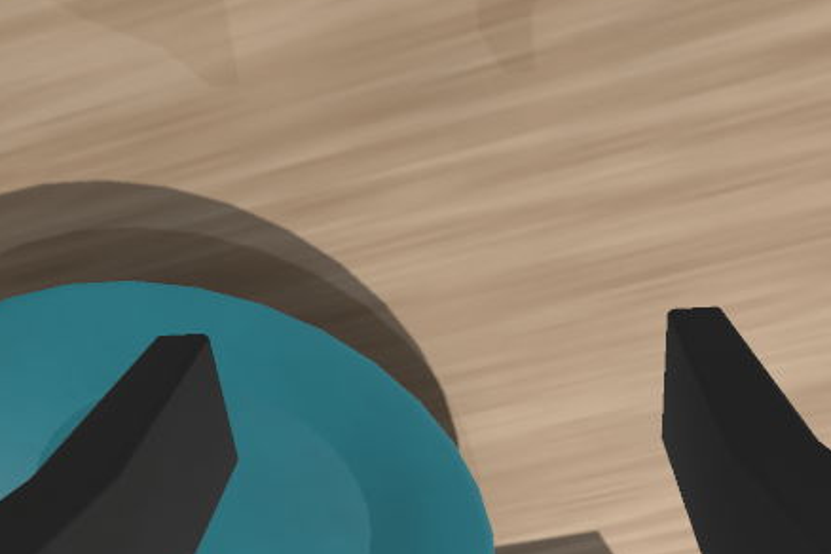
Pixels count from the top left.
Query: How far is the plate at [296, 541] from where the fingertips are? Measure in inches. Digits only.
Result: 7.2
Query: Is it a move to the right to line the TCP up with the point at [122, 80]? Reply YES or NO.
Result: NO
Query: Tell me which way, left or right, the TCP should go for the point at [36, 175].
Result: left
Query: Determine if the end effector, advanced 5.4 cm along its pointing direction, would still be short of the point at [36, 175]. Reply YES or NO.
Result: YES
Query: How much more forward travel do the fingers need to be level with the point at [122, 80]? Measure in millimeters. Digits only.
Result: 119
